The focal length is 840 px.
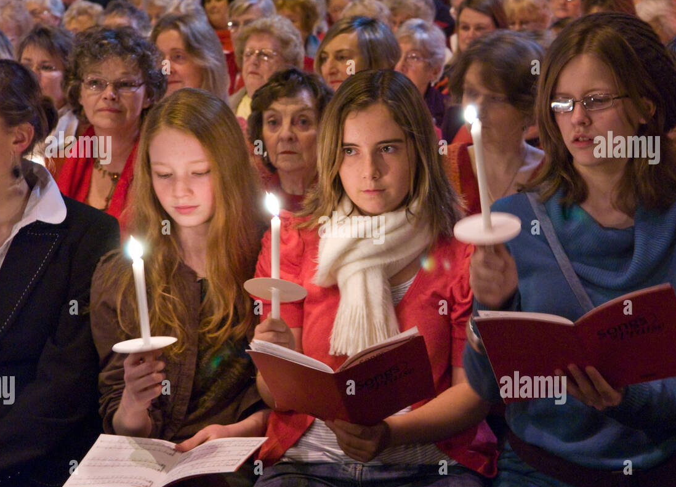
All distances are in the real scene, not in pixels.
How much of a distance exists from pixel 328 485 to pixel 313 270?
582 mm

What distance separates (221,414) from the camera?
2.39 m

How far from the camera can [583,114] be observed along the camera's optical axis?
2.14 meters

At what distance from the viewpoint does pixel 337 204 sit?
2.44 metres

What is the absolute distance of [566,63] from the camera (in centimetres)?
219

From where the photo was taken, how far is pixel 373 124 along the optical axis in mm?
2358

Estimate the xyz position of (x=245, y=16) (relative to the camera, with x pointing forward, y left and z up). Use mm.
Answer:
(5024, 547, 1339)

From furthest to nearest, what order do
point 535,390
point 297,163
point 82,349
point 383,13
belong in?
point 383,13 → point 297,163 → point 82,349 → point 535,390

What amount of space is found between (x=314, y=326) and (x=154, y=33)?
246 cm

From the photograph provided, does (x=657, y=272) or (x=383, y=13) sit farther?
(x=383, y=13)

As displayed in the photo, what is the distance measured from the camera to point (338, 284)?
2.32 meters

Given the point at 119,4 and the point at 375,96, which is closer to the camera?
the point at 375,96

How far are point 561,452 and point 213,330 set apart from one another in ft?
3.29

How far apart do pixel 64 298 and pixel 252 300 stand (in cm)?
56

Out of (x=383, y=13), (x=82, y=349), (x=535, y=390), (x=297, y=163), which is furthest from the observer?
(x=383, y=13)

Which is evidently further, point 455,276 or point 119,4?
point 119,4

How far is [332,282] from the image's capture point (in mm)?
2347

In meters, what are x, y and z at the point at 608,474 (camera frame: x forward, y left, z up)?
(2.08, -0.67, -0.57)

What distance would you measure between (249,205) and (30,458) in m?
0.95

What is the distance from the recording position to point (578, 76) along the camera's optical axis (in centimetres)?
217

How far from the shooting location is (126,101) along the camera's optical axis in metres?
3.33

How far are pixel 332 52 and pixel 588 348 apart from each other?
230 cm

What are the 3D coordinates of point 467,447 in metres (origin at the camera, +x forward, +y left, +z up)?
(2.22, -0.34, -0.54)
